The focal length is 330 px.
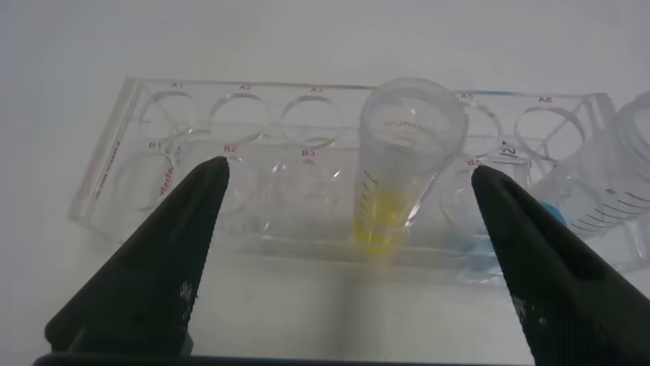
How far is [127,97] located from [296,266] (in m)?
0.187

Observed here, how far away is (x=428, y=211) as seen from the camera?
19.8cm

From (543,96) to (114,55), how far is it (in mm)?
341

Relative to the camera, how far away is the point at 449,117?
3.89 inches

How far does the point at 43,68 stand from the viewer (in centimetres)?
26.9

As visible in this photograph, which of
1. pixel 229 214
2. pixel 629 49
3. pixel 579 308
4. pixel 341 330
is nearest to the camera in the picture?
pixel 579 308

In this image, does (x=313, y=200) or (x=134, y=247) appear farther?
(x=313, y=200)

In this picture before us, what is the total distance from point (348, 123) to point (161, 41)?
178 mm

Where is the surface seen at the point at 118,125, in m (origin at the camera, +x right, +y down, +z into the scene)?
(-0.151, -0.045, 0.242)

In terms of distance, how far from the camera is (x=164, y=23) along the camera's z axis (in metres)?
0.285

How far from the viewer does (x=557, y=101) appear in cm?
24.2

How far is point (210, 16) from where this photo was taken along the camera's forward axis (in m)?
0.287

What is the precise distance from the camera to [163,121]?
24.2 centimetres

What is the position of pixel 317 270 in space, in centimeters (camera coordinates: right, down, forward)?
(-0.3, 4.9, 19.4)

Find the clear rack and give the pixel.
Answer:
(123, 173)

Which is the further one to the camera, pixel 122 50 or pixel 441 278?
pixel 122 50

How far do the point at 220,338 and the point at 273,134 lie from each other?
5.19 inches

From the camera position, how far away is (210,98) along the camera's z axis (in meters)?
0.250
